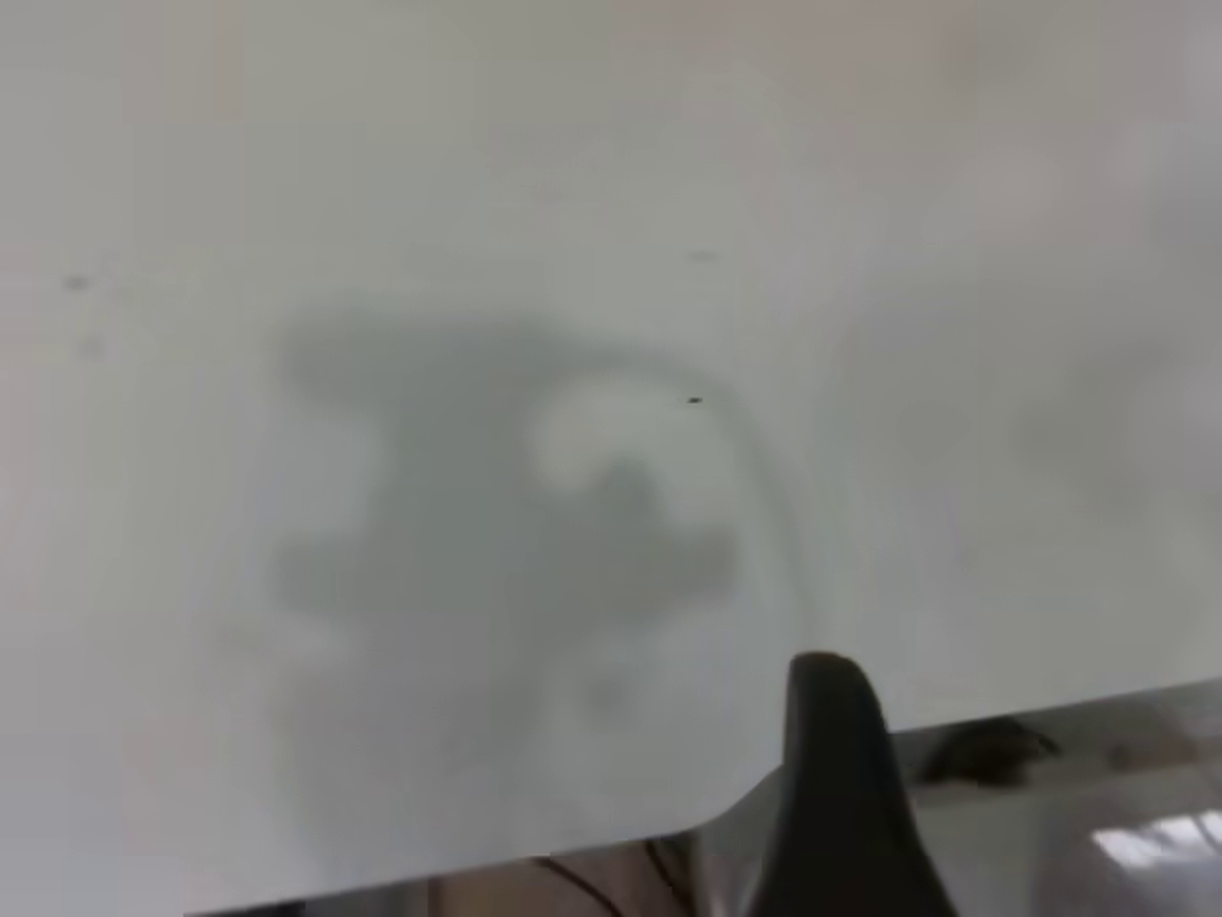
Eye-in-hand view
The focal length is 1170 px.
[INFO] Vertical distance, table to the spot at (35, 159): 0 mm
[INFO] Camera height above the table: 415 mm
